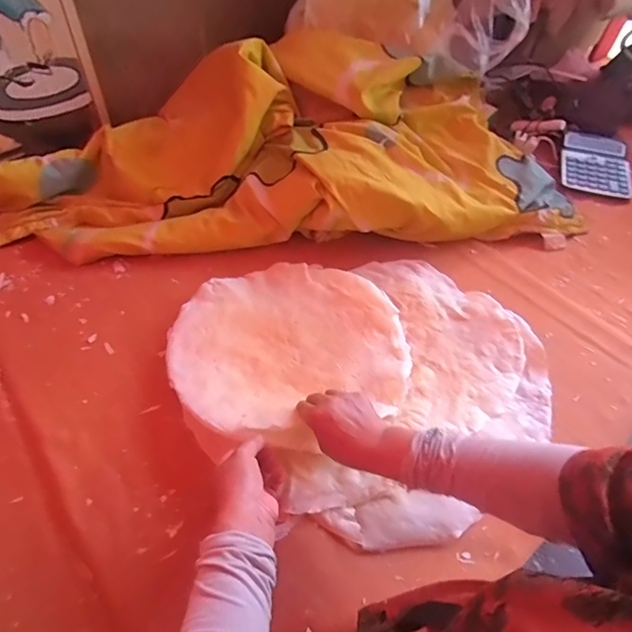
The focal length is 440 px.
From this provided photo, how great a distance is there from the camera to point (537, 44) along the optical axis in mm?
1147

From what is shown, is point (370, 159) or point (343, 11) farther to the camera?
point (343, 11)

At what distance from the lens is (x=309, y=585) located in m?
0.475

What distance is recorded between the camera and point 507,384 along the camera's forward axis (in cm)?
65.8

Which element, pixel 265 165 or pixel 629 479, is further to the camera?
pixel 265 165

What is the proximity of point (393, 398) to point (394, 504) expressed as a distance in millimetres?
142

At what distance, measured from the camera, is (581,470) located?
0.345 m

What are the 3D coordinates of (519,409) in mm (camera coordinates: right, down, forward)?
(296, 137, 639)

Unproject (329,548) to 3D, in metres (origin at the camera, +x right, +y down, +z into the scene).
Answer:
(0.016, 0.275, 0.502)

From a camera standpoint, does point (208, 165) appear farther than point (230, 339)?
Yes

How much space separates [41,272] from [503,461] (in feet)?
2.562

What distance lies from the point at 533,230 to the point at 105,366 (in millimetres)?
833

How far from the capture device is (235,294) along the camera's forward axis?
732mm

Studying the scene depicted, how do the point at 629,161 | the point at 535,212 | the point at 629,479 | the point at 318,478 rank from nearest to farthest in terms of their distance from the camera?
the point at 629,479 → the point at 318,478 → the point at 535,212 → the point at 629,161

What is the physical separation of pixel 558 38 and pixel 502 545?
1195mm

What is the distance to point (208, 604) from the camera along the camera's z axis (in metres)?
0.331

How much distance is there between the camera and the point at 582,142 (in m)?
1.091

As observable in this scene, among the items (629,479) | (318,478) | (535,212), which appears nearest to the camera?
(629,479)

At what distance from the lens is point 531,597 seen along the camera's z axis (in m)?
0.251

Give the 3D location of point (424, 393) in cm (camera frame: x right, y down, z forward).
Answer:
(15.6, 11.3, 63.2)

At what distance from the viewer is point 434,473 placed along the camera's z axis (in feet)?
1.392

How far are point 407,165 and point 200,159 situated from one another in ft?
1.261

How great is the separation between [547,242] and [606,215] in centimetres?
20.0
